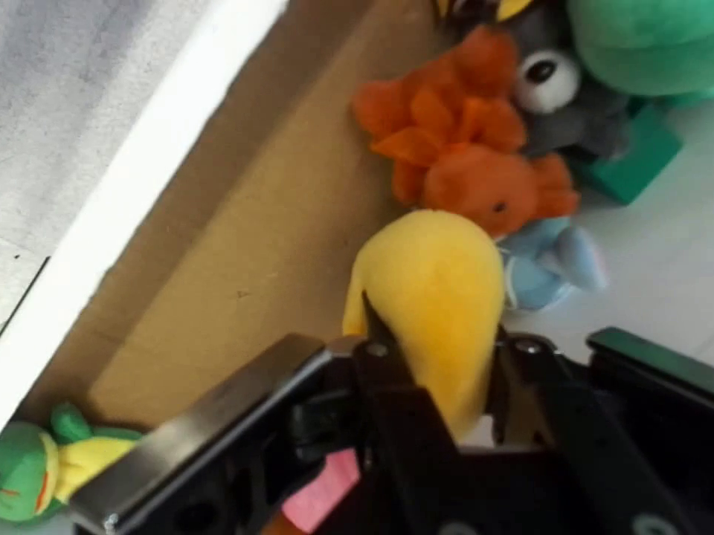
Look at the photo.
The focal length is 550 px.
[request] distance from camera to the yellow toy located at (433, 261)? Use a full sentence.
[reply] The camera sees the yellow toy located at (433, 261) at a depth of 15.0 cm.
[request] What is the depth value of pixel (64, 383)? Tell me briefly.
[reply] The camera sees pixel (64, 383) at a depth of 21.6 cm.
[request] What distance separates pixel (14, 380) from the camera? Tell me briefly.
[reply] Pixel (14, 380) is at a depth of 14.1 cm.
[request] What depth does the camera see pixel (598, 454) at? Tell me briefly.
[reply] The camera depth at pixel (598, 454) is 8.8 cm.
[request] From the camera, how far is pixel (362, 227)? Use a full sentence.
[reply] In this image, the depth of pixel (362, 227) is roughly 22.4 cm.
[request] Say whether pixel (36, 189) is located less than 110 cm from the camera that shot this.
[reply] yes
